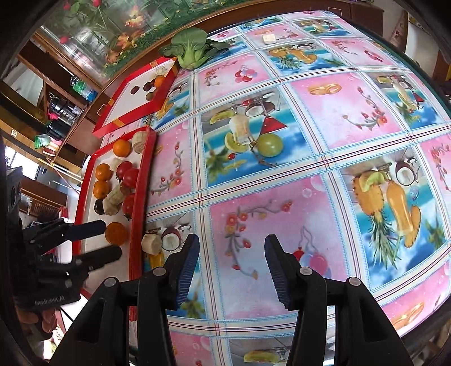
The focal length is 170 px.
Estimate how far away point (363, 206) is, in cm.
13.2
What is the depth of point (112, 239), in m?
0.20
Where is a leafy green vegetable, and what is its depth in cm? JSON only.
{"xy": [191, 47], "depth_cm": 27.0}
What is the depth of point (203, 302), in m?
0.16
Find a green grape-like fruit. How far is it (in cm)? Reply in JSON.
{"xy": [270, 145], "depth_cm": 16.7}
